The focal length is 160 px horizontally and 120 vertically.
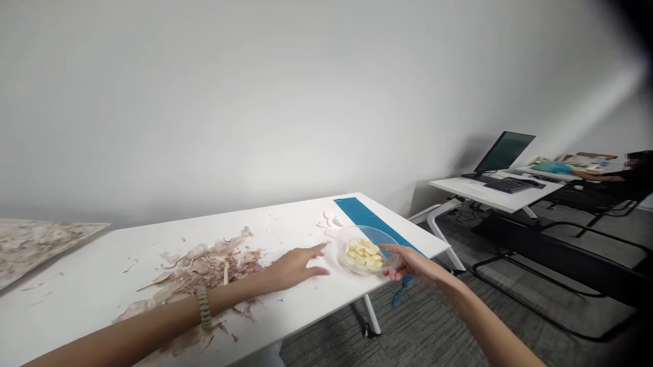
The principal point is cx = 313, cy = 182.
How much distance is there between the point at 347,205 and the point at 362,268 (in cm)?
32.7

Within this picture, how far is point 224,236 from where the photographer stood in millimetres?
426

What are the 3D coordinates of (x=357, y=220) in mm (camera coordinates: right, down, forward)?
(151, 171, 548)

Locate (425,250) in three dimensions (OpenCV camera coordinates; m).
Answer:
(0.311, 0.249, 0.446)

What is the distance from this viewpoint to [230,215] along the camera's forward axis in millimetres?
506

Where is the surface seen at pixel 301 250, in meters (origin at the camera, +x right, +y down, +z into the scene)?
(-0.022, 0.167, 0.299)

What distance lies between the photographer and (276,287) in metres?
0.244

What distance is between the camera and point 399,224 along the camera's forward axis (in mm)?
543

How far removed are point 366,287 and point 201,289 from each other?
0.292 meters

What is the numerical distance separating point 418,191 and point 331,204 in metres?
0.982

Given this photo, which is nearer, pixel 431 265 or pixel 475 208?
pixel 431 265

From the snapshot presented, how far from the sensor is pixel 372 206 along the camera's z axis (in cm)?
63.8

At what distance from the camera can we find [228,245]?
37.4 cm

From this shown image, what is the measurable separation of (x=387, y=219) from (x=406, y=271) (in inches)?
10.18

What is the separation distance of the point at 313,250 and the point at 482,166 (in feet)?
4.656

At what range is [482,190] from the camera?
97.7 cm

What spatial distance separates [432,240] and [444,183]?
0.831 m

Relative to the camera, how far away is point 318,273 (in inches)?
11.21

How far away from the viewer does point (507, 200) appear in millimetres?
851
